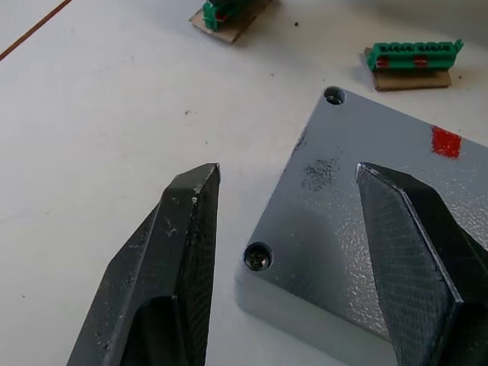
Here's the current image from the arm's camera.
> What's the minimum gripper opening that fits around the green terminal block @ column 386, row 55? Measure in cm.
The green terminal block @ column 386, row 55 is approximately 1.3cm in width.
> Camera distance of the green terminal block @ column 386, row 55? Measure in cm.
The range from the camera to the green terminal block @ column 386, row 55 is 20.5cm.
> Can u tell how long the green terminal block @ column 386, row 55 is
Measure in cm.
In the real world, the longest dimension of the green terminal block @ column 386, row 55 is about 4.6cm.
